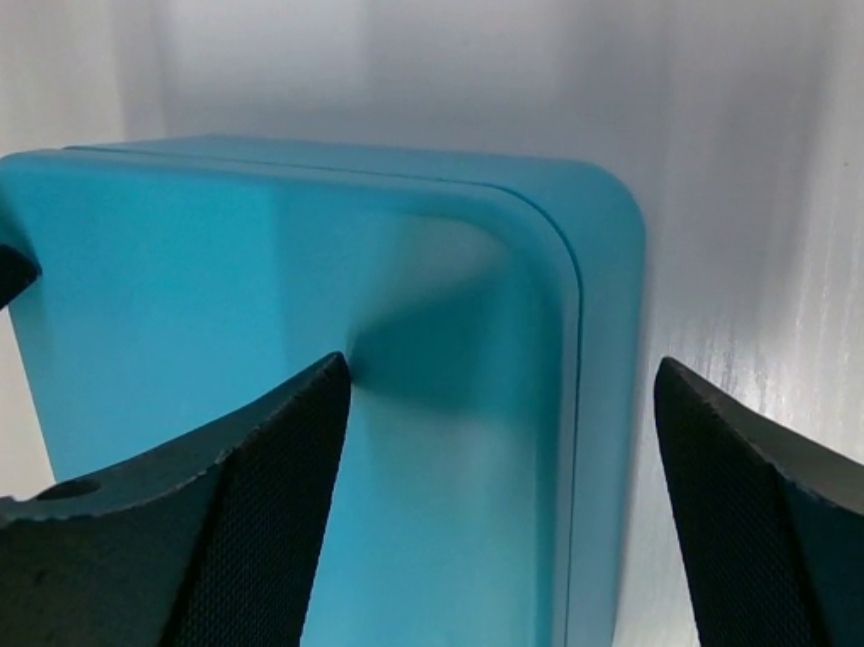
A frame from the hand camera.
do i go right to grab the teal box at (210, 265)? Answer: No
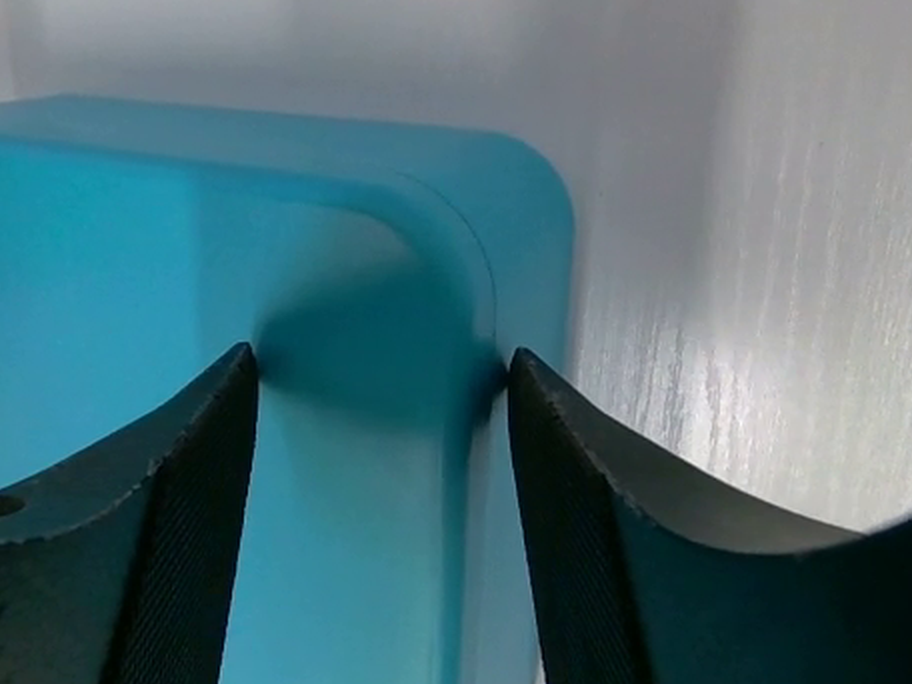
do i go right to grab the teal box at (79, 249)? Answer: No
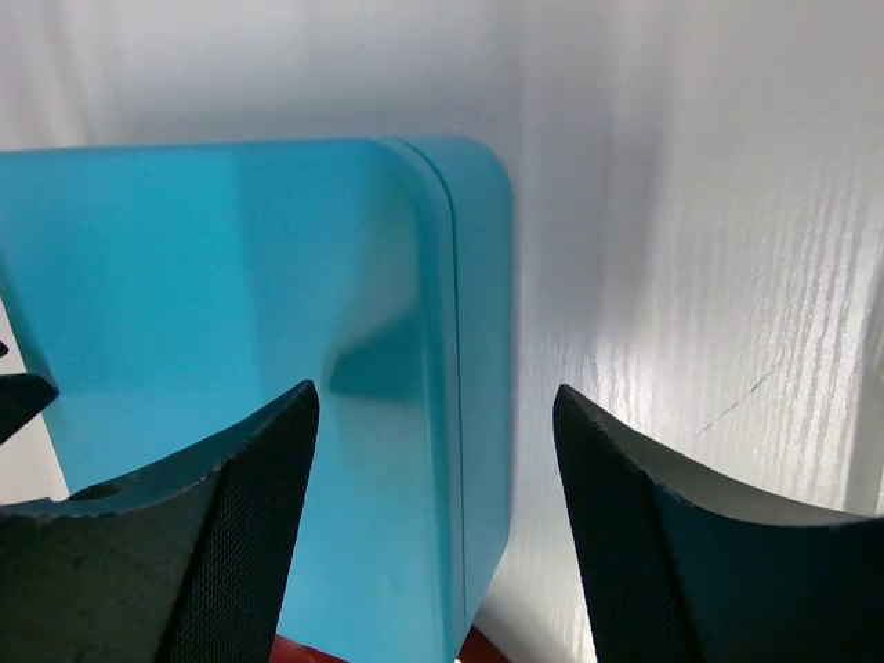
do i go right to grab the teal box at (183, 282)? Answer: No
